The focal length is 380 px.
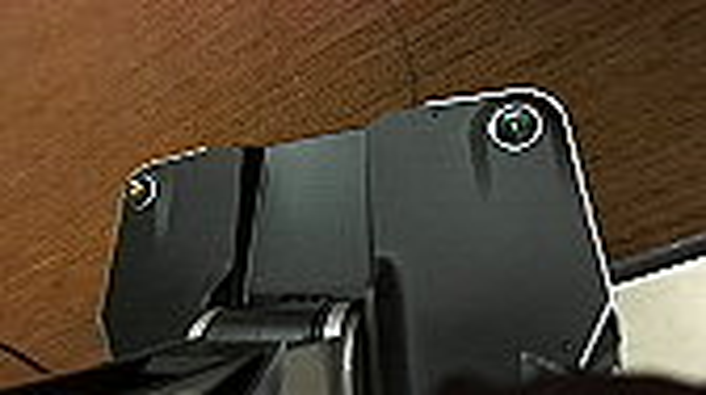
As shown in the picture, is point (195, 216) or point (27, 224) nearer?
point (195, 216)

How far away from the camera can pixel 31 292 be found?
3.410 feet

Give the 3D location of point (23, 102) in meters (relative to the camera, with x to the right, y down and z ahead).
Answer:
(-0.975, -0.281, 1.123)

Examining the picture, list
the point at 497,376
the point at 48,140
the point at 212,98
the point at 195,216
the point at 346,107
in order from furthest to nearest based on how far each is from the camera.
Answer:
the point at 48,140 → the point at 212,98 → the point at 346,107 → the point at 195,216 → the point at 497,376

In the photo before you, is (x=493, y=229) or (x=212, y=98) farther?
(x=212, y=98)

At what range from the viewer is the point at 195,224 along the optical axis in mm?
534

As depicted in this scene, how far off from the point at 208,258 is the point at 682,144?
72.7cm

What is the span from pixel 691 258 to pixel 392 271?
499 mm

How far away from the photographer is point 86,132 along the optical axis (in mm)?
1027

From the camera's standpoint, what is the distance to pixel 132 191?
57.9 centimetres

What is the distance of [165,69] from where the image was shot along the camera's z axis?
0.976 meters

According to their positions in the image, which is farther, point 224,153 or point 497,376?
point 224,153

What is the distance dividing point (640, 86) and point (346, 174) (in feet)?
1.668

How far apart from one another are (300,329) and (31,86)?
1246 millimetres

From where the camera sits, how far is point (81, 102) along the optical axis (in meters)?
1.065

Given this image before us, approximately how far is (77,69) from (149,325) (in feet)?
3.087

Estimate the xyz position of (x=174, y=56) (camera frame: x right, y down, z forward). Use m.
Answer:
(-0.457, -0.363, 0.977)

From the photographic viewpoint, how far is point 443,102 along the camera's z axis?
45.4 centimetres

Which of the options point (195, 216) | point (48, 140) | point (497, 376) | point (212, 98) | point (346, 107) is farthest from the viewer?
point (48, 140)

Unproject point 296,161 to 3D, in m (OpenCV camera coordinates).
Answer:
(-0.078, -0.050, 0.534)

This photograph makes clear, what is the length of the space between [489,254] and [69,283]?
107.7cm

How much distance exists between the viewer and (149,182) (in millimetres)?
572

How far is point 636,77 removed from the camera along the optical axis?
2.013 feet
